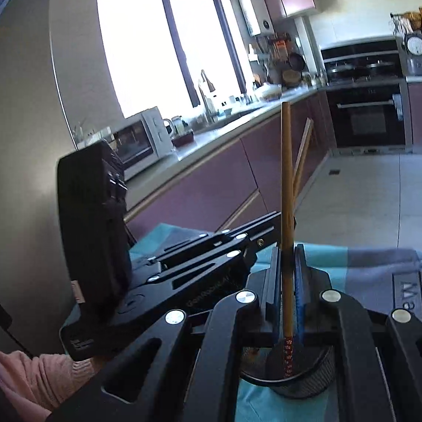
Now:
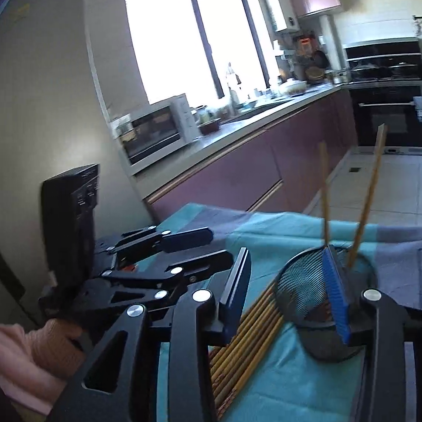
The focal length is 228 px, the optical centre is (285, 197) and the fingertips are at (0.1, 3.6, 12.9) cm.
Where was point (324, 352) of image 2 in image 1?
[291, 389]
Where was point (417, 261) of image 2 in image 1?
[392, 287]
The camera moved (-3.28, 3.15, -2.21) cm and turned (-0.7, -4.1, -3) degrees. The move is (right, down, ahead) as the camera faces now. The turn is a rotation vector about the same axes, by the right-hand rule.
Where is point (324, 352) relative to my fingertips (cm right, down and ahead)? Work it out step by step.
Same point in image 1: (291, 389)
Lens distortion: too large to triangulate
Depth ~ 17.9 cm
Right of the camera ~ 3.8 cm
Down from the camera ~ 14.8 cm
From the fingertips = (right, down, depth) - fingertips = (3.8, 14.8, 17.9) - (0.1, 3.6, 12.9) = (3.7, 11.2, 5.0) cm
Between the fingers? no
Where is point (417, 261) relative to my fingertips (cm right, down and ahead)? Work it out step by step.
Same point in image 1: (392, 287)
Lens distortion: too large to triangulate
Depth ~ 25.8 cm
Right of the camera ~ 17.7 cm
Down from the camera ~ 8.5 cm
From the fingertips = (right, down, depth) - fingertips = (17.7, 8.5, 25.8) - (0.1, 3.6, 12.9) = (17.6, 4.9, 12.9) cm
Between the fingers? no
